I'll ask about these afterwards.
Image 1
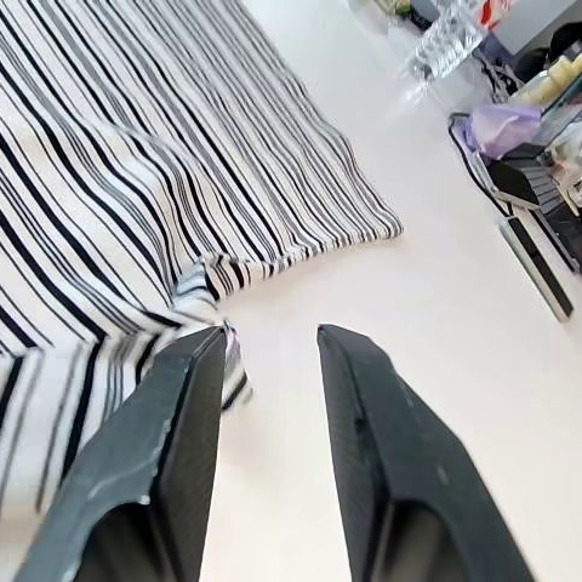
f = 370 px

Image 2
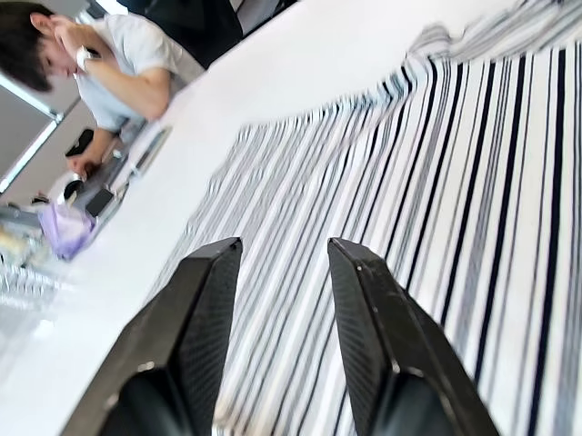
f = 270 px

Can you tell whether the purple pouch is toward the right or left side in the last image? left
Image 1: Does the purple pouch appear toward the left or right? right
